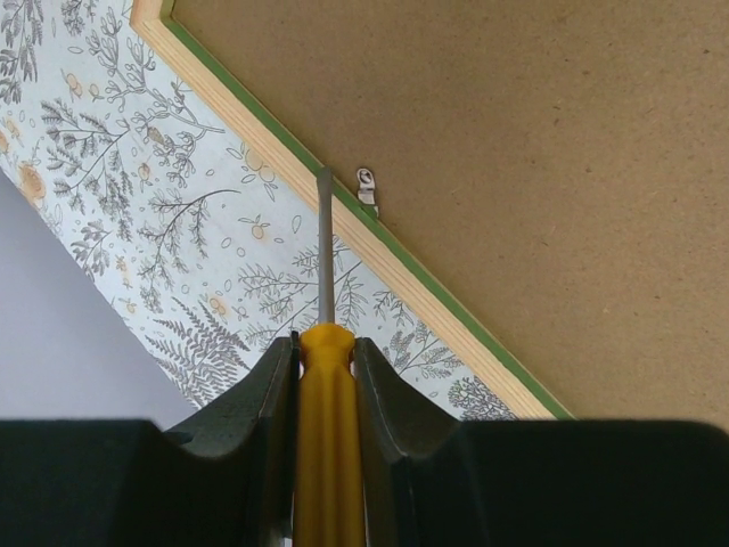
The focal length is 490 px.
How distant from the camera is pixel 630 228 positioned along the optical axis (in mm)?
168

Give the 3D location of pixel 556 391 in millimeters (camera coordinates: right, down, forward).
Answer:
(82, 50, 213)

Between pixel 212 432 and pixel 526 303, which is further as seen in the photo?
pixel 526 303

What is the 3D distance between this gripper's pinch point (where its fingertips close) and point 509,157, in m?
0.091

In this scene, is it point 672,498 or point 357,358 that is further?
point 357,358

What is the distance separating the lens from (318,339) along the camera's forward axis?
0.425 feet

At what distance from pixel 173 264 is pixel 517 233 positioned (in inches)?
9.11

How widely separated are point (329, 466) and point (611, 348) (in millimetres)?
137

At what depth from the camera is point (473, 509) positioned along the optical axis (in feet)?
0.101

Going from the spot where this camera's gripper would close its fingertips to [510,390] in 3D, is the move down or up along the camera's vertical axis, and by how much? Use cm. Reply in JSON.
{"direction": "down", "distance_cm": 3.0}

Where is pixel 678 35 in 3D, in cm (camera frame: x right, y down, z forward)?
(8.6, -6.5, 13.9)

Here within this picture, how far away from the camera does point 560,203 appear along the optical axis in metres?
0.175

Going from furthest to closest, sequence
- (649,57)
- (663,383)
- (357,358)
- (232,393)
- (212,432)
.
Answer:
1. (663,383)
2. (649,57)
3. (357,358)
4. (232,393)
5. (212,432)

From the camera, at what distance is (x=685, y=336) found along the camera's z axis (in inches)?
6.95

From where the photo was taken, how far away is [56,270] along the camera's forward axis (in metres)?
0.430

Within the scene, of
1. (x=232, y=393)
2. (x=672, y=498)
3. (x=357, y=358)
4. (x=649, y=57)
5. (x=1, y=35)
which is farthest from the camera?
(x=1, y=35)

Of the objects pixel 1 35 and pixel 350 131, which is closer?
pixel 350 131

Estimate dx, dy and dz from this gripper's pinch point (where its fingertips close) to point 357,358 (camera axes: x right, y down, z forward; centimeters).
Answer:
(0.9, 0.0, -3.0)

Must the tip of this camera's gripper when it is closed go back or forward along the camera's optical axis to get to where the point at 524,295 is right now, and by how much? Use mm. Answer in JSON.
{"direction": "forward", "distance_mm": 50}

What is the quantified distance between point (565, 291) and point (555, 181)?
0.142 feet

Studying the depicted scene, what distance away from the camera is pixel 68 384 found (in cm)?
40.2

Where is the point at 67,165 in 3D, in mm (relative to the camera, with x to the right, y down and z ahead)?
(-209, -76, 331)

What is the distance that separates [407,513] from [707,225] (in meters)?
0.152

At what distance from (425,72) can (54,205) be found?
325 mm

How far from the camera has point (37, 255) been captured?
1.394ft

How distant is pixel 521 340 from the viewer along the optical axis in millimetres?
210

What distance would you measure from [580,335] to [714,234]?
0.058 m
